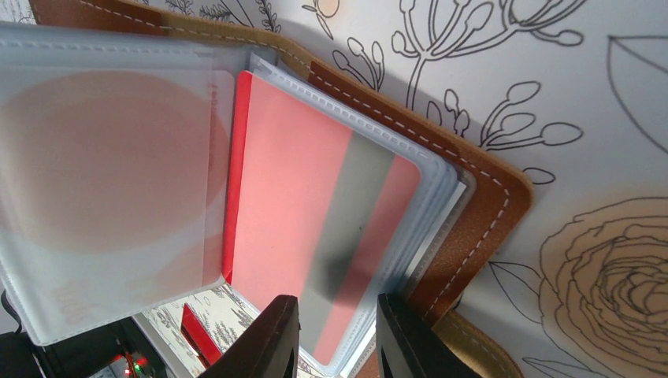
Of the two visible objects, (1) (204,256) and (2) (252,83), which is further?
(1) (204,256)

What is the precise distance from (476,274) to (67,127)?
0.095 metres

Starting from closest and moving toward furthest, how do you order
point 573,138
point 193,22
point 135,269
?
point 573,138 → point 193,22 → point 135,269

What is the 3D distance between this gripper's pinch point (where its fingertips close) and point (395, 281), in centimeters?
2.0

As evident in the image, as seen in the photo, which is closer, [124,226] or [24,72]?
[24,72]

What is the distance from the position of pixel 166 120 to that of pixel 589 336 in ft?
0.347

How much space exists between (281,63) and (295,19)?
0.039 feet

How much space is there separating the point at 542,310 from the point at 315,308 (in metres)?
0.063

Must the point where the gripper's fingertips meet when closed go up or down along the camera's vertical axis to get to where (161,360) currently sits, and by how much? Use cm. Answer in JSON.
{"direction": "down", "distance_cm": 14.1}

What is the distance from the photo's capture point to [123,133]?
0.263 feet

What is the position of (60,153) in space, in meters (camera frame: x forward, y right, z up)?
(0.074, -0.061, 0.008)

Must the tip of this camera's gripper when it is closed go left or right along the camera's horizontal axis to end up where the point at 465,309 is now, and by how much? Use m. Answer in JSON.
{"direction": "right", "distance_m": 0.030}

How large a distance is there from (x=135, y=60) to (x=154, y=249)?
0.058 m

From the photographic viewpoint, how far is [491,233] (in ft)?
0.225

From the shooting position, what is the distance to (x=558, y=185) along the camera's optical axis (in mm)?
61

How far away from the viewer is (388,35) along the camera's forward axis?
7.2 cm

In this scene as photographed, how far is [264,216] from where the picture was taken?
0.104m

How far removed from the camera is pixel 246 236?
11.5 cm

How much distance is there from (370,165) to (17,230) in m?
0.083

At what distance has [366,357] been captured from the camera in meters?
0.106

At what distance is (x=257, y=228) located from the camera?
10.9cm

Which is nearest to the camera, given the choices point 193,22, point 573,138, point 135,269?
point 573,138

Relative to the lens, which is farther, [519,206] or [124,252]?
[124,252]

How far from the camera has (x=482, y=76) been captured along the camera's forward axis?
6.3 centimetres

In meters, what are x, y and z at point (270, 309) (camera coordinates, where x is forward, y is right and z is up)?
(0.080, -0.015, -0.028)

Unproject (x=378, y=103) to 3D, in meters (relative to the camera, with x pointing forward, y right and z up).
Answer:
(0.075, 0.010, 0.020)

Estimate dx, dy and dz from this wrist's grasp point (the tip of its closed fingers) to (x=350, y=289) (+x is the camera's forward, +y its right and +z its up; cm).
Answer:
(-0.1, 0.2, 0.7)
